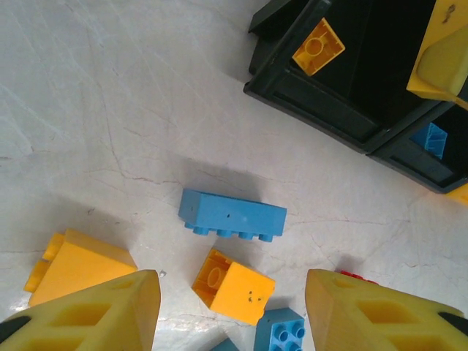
Going straight, would the gripper come within 5 cm of the blue brick at pixel (207, 212)? Yes or no?
Answer:
yes
Down or up: in the picture, where is the blue brick at pixel (207, 212) compared with the yellow brick at pixel (232, 290)?
Answer:
up
do the fingertips overshoot the blue brick at pixel (207, 212) when the gripper goes 10 cm forward? Yes or no?
Answer:
yes
